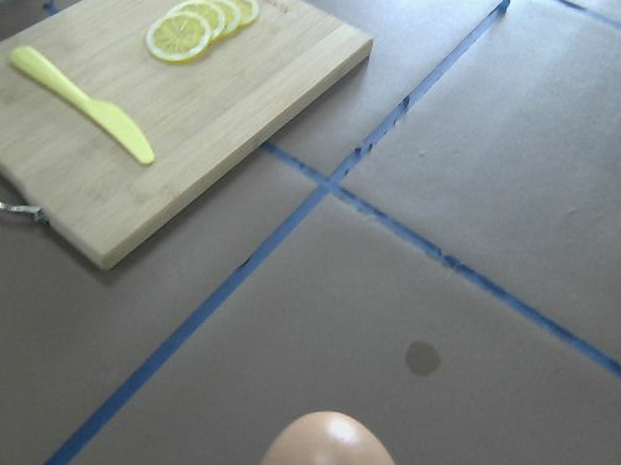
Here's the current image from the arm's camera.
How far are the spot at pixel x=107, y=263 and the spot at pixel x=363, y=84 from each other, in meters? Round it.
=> About 0.29 m apart.
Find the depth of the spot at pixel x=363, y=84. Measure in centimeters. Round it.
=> 54 cm, roughly.
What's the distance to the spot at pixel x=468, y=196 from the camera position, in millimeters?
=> 471 mm or so.
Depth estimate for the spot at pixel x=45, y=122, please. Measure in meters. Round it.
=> It's about 0.45 m away.
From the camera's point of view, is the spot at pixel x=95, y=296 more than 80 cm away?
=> no
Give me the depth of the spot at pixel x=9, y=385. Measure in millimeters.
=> It's 342 mm away.
